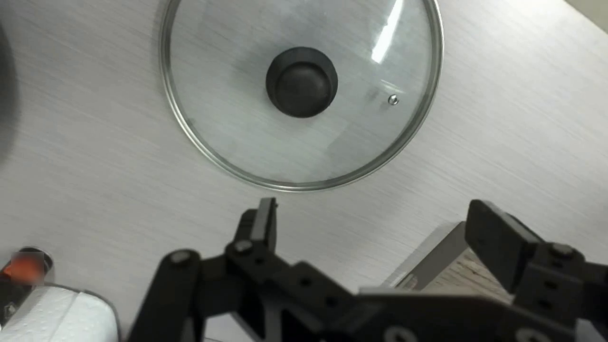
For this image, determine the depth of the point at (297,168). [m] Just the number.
0.367
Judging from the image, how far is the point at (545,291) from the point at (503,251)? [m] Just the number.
0.046
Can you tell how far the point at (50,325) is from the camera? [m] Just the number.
0.408
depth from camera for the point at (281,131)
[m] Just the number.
0.346
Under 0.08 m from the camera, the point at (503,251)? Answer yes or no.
No
